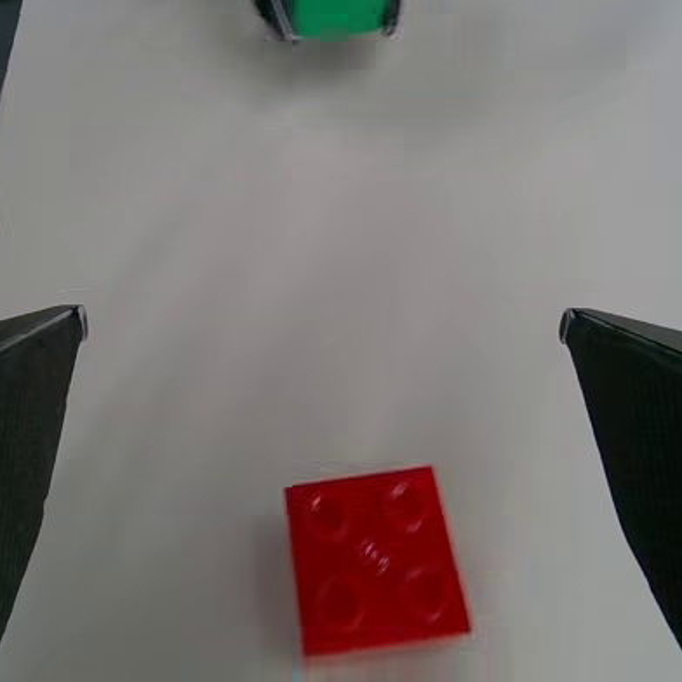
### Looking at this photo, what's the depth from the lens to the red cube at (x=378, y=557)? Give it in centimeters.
The red cube at (x=378, y=557) is at a depth of 12.7 cm.

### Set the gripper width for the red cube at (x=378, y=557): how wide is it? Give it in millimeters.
The red cube at (x=378, y=557) is roughly 30 mm across.

